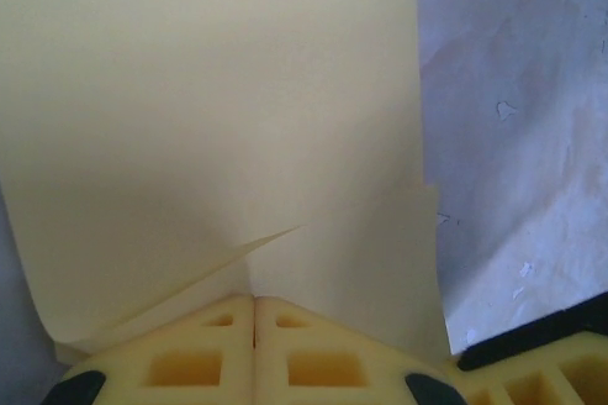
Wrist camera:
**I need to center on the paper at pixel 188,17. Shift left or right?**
left

